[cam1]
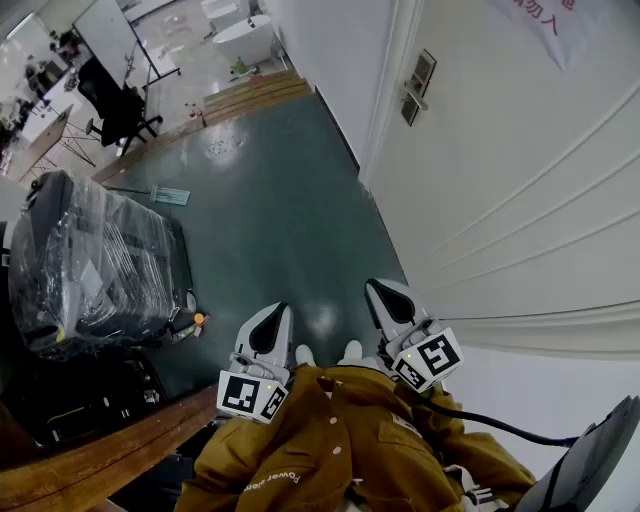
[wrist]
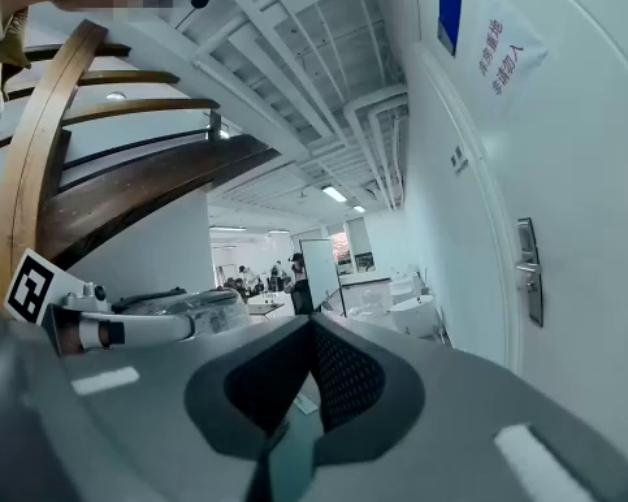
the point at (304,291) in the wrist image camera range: 108 in
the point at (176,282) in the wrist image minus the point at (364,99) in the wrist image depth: 34 in
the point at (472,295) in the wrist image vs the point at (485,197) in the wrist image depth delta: 20 in
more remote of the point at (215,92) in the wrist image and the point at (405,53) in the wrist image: The point at (215,92) in the wrist image
